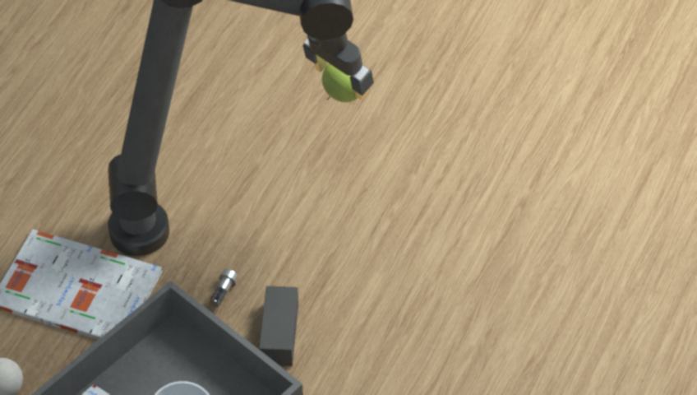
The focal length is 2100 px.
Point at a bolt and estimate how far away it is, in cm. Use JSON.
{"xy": [223, 286], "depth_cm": 348.4}
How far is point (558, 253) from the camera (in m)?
3.547
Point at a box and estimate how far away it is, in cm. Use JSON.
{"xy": [279, 324], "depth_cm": 340.5}
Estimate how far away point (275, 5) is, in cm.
309.6
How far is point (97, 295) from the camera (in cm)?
349.4
